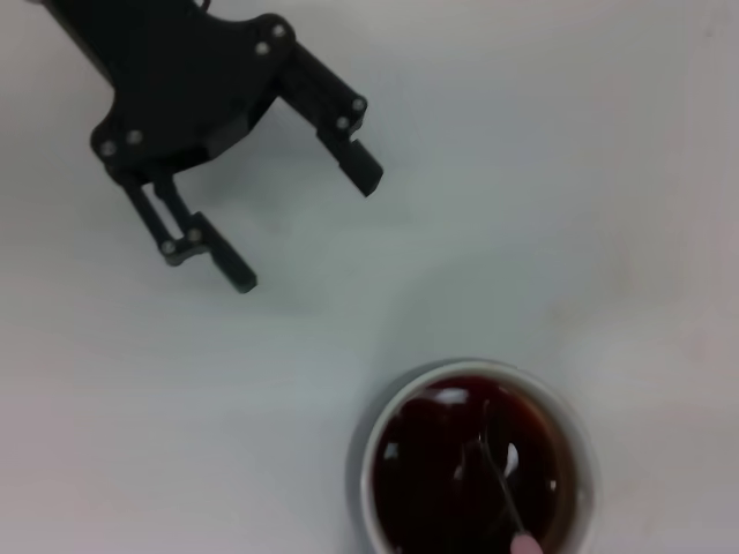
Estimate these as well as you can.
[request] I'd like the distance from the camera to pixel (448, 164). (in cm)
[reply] It's roughly 34.9 cm from the lens.
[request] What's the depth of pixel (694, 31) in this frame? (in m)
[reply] That's 0.368 m.
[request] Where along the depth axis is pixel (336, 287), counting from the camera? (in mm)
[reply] Roughly 333 mm.
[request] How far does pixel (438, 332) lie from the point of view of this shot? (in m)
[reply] Close to 0.329 m.
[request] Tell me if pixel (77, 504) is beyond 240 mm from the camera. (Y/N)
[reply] Y
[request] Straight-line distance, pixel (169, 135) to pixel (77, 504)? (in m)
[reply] 0.179 m
